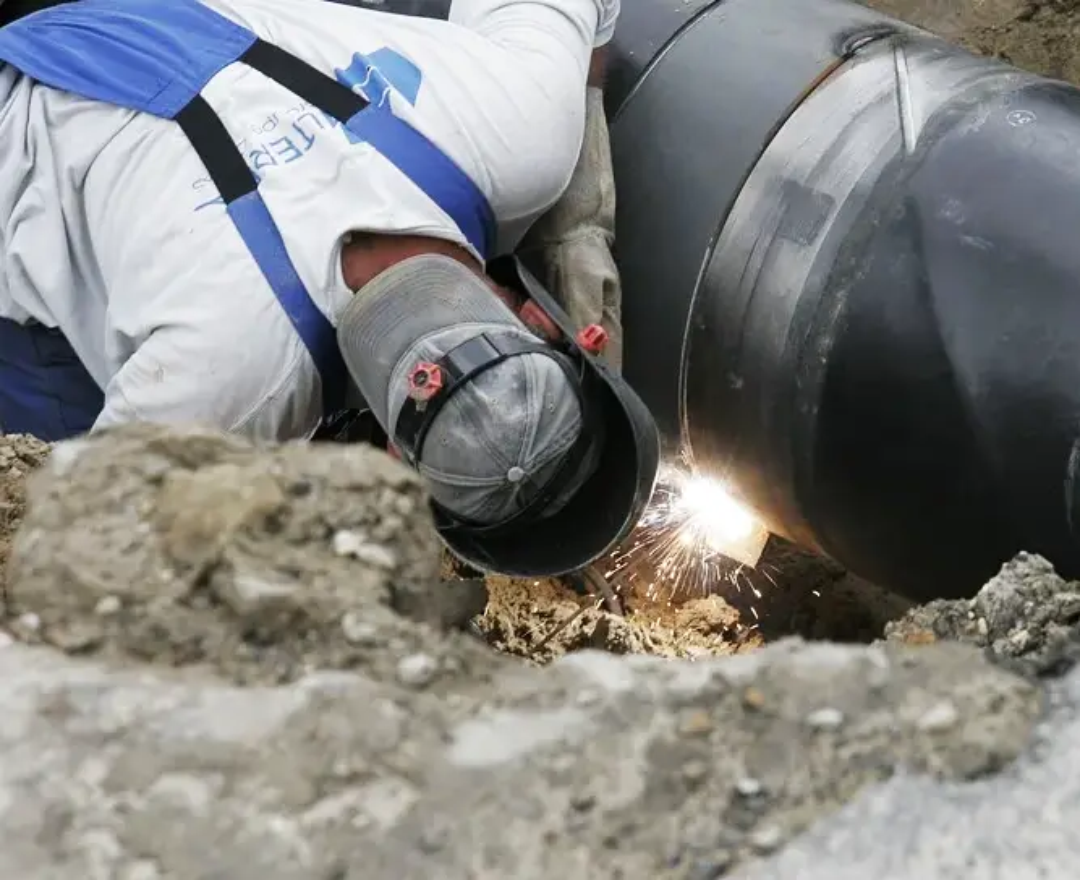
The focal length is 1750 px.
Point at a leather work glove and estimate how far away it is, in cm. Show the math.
Pixel: (583, 237)
Opposite edges: (586, 91), (616, 370)
Apparent size = sqrt((616 - 586)^2 + (370 - 91)^2) = 281 px
Actual size ≈ 27.0 cm
Distance from the camera = focal length * actual size / apparent size = 1750 * 27.0 / 281 = 168.1 cm
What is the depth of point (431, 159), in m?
1.533
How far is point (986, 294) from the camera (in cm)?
149.5
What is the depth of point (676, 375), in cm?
170.9
